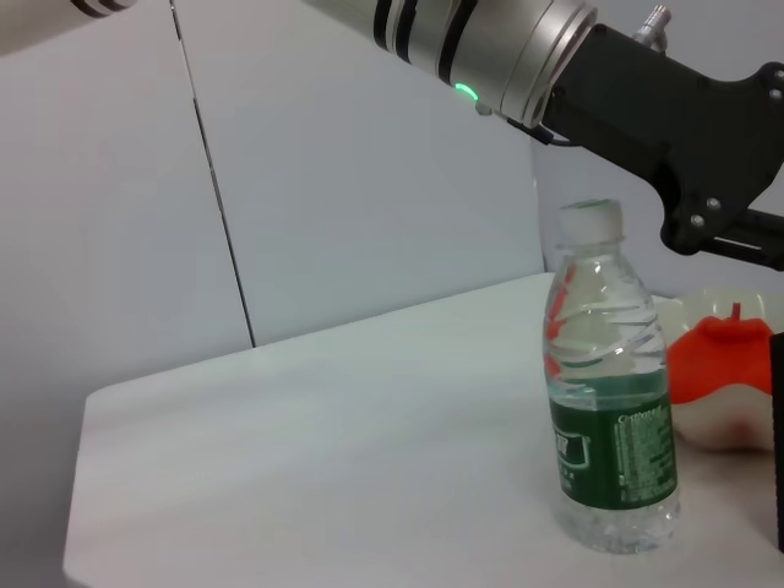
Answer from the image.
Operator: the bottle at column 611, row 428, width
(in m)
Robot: About 0.059 m.
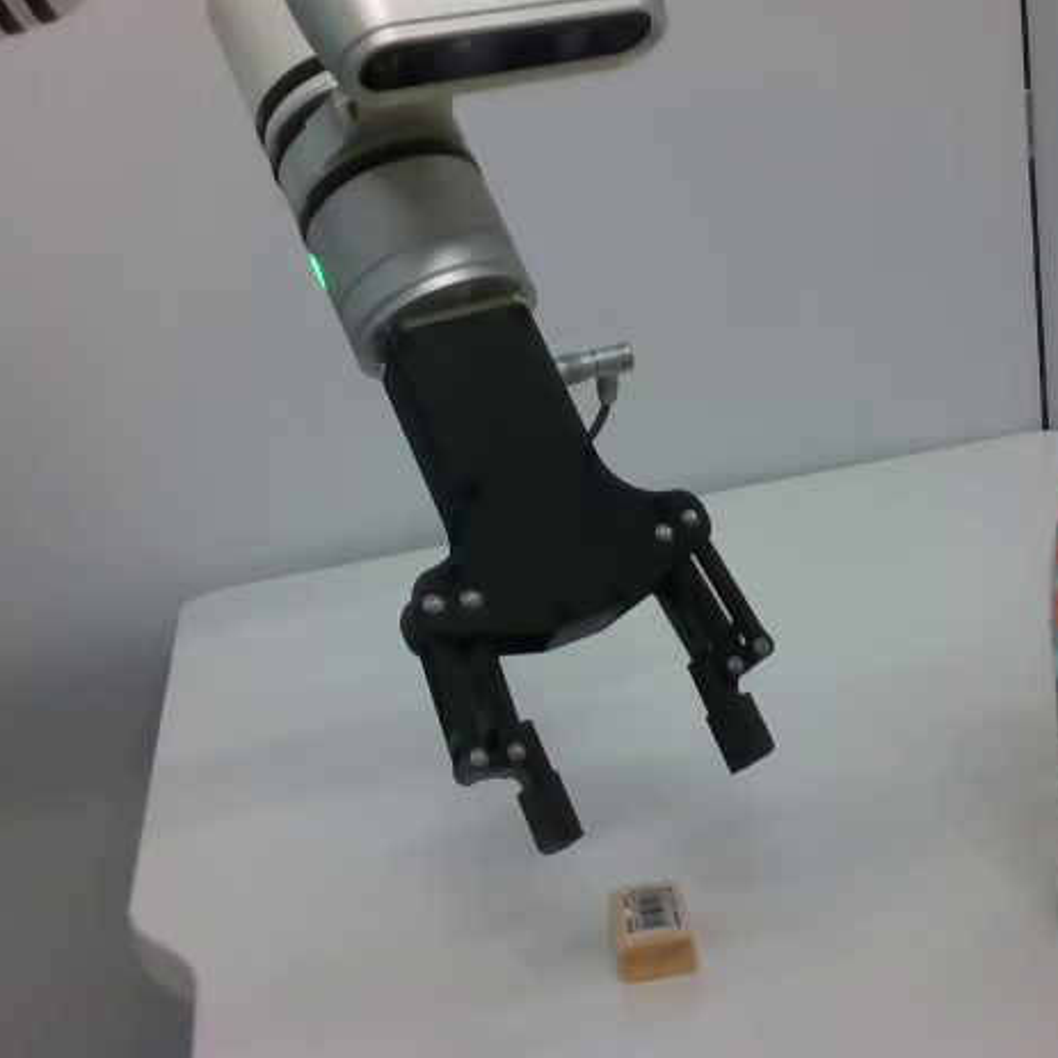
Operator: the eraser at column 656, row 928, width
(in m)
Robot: About 0.023 m.
